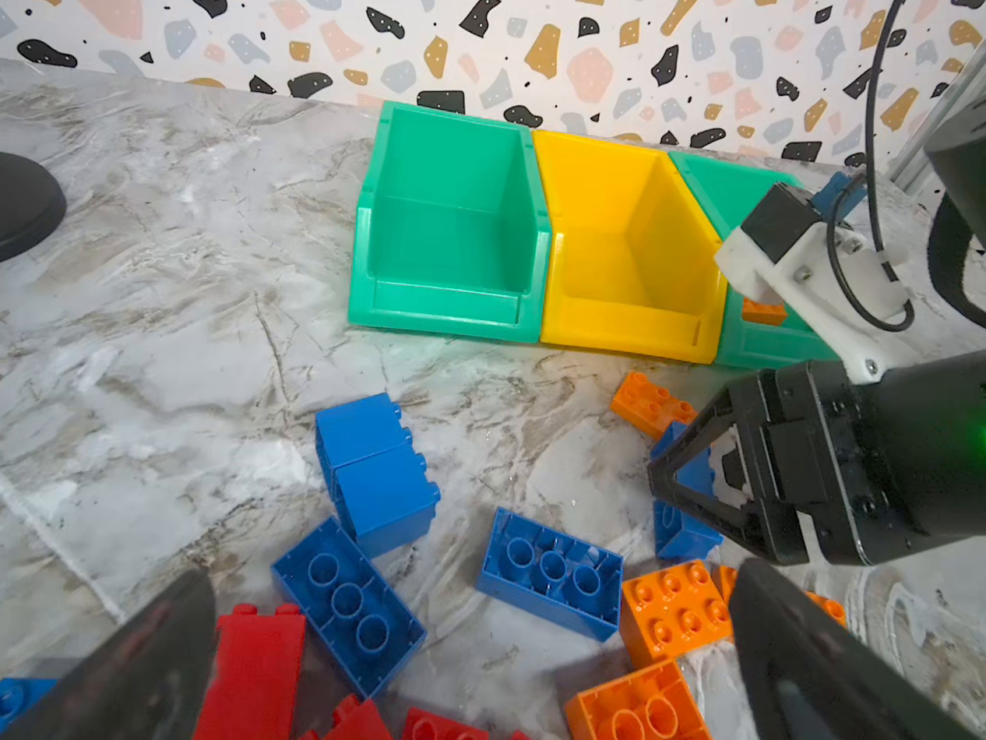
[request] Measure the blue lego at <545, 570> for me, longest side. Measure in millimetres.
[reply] 63 mm
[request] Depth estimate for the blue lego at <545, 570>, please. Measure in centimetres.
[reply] 24.8 cm
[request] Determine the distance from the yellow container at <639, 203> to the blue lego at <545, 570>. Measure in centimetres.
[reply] 31.3 cm
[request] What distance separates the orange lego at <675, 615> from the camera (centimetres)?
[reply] 23.7 cm
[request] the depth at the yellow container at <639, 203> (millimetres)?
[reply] 463 mm
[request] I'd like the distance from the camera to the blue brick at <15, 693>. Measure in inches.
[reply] 6.9 in
